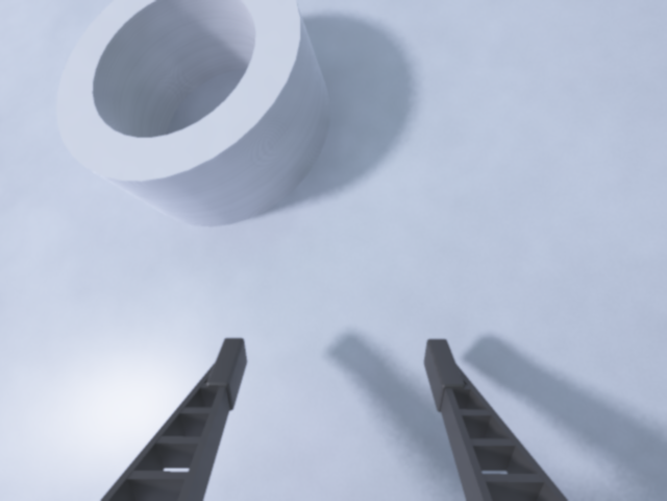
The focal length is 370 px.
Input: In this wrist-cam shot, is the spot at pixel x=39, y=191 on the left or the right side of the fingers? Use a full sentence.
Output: With respect to the fingers, the spot at pixel x=39, y=191 is located on the left.
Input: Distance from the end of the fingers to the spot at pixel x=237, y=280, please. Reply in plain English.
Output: Distance from the fingertips to the spot at pixel x=237, y=280: 0.066 m.
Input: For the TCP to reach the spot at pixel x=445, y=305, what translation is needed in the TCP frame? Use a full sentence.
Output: Along the gripper's own axes, the spot at pixel x=445, y=305 is offset from the fingertips by 0.043 m right, 0.002 m up and 0.024 m forward.
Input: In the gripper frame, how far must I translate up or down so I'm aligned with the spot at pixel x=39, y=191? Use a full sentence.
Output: In the wrist view, the vertical jog that puts the tool tip in line with the spot at pixel x=39, y=191 is 0.018 m up.
